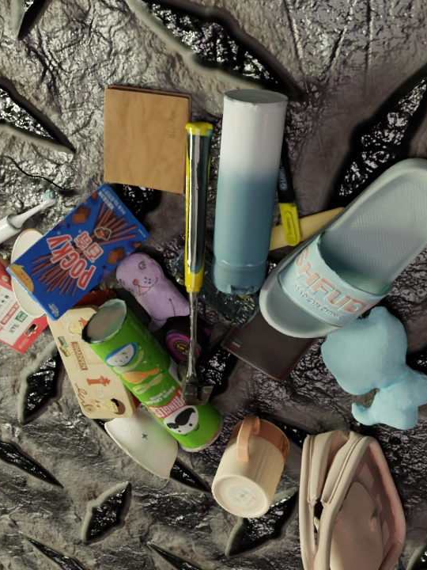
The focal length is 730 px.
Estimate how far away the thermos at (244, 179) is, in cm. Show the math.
Opposite edges: (256, 89), (238, 294)
Real span across the view ≈ 21.8 cm
Span in the image = √((256 - 238)² + (294 - 89)²) = 206 px
Distance = focal length × real span / span in the image = 730 × 21.8 / 206 = 77.3 cm
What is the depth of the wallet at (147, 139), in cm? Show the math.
Opposite edges: (147, 89), (147, 188)
Real span across the view ≈ 11.2 cm
Span in the image = 188 - 89 = 99 px
Distance = focal length × real span / span in the image = 730 × 11.2 / 99 = 82.6 cm
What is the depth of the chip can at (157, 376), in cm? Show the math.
Opposite edges: (95, 311), (211, 444)
Real span across the view ≈ 22.6 cm
Span in the image = √((211 - 95)² + (444 - 311)²) = 176 px
Distance = focal length × real span / span in the image = 730 × 22.6 / 176 = 93.7 cm
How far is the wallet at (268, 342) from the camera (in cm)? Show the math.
Opposite edges: (233, 327), (296, 364)
Real span across the view ≈ 9.0 cm
Span in the image = √((296 - 233)² + (364 - 327)²) = 73 px
Distance = focal length × real span / span in the image = 730 × 9.0 / 73 = 90.0 cm
